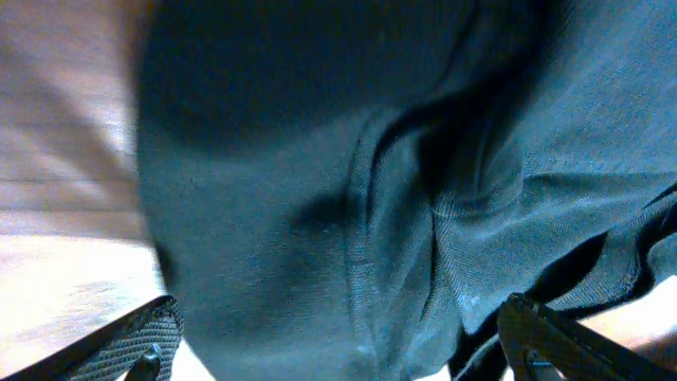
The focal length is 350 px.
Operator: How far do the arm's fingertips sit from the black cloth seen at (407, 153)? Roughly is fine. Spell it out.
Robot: fifty-six millimetres
